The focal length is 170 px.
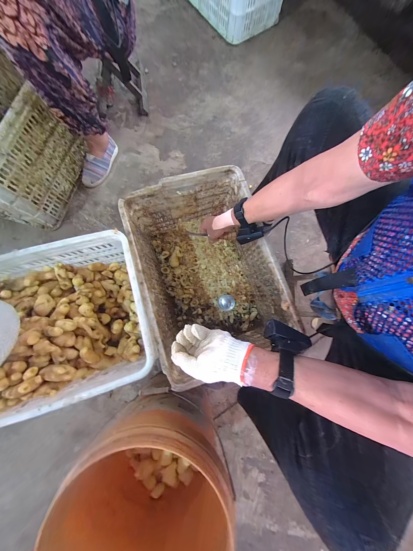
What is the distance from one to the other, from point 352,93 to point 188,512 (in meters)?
0.973

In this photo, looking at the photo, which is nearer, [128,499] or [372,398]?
[372,398]

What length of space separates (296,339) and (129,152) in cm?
100.8

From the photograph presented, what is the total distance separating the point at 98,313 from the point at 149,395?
292 mm

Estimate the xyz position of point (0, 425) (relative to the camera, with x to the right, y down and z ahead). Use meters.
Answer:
(-0.429, 0.312, 0.363)

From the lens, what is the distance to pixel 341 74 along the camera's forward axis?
35.93 inches

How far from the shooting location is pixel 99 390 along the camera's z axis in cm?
37.7

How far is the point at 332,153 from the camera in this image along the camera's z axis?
9.92 inches

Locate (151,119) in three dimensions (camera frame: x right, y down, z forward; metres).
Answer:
(-0.266, -0.761, 0.849)

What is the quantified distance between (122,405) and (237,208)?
0.769 meters

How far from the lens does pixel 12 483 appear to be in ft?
1.955

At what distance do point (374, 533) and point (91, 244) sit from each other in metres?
0.678

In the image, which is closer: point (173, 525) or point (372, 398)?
point (372, 398)

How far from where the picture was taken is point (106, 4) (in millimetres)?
494

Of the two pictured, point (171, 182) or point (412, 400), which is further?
point (171, 182)

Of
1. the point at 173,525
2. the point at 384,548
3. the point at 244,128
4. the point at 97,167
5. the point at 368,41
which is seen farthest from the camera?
the point at 368,41

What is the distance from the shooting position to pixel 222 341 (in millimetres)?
300

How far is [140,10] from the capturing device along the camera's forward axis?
0.998m

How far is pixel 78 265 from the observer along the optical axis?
0.557 m

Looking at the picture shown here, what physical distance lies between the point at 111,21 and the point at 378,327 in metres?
1.003

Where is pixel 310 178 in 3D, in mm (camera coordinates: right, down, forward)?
(165, -154, 277)

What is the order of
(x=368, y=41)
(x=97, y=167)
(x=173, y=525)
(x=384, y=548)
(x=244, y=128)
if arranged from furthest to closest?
(x=368, y=41), (x=244, y=128), (x=97, y=167), (x=173, y=525), (x=384, y=548)

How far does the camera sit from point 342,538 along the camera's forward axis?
206 millimetres
